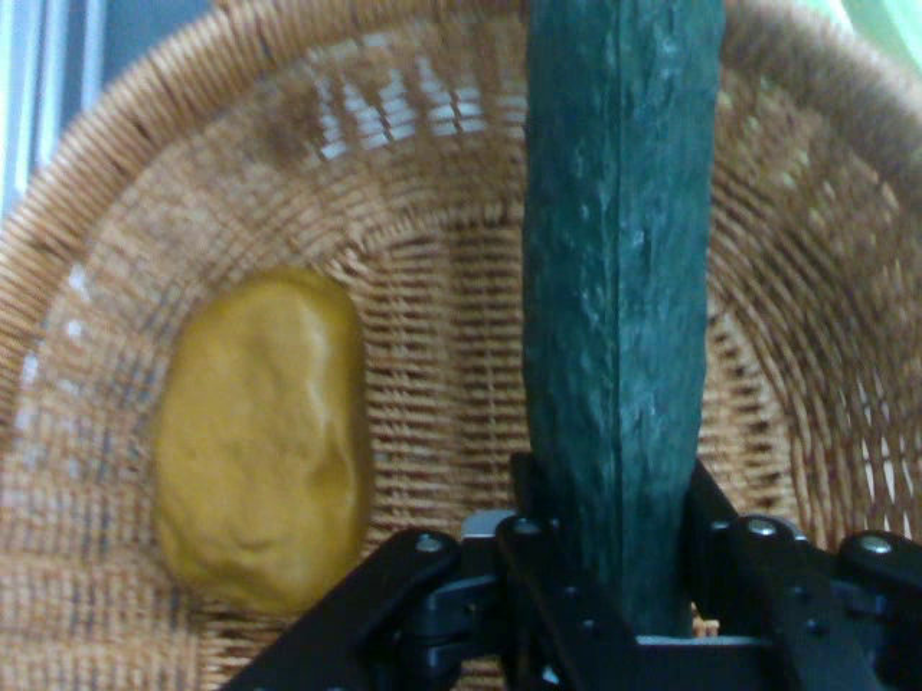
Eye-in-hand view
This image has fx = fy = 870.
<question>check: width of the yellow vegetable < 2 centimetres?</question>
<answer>no</answer>
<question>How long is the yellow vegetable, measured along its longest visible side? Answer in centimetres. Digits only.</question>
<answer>8.7</answer>
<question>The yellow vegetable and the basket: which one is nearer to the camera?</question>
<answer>yellow vegetable</answer>
